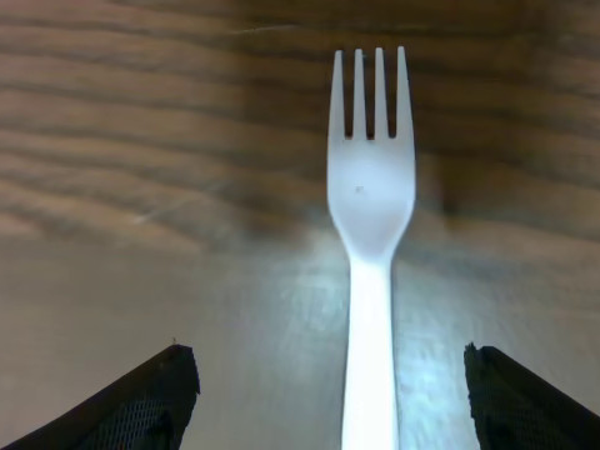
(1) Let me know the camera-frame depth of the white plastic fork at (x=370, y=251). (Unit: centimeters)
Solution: 12.2cm.
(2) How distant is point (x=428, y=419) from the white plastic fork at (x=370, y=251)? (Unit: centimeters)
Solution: 6.7cm.
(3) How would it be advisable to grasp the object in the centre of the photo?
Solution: It should be grasped gently by its handle, keeping the tines clean.
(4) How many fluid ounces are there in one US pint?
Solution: There are 16 US fluid ounces in one US pint.
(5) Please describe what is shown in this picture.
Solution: The picture shows a white fork lying on a brown surface with a wood-grain pattern, with two dark gripper fingertips at the lower left and lower right.
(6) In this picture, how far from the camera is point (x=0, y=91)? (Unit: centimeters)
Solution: 13.2cm.
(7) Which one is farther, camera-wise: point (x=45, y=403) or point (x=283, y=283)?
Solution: Point (x=45, y=403).
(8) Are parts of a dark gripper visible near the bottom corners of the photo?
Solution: Yes, dark gripper fingertips are visible near both bottom corners.
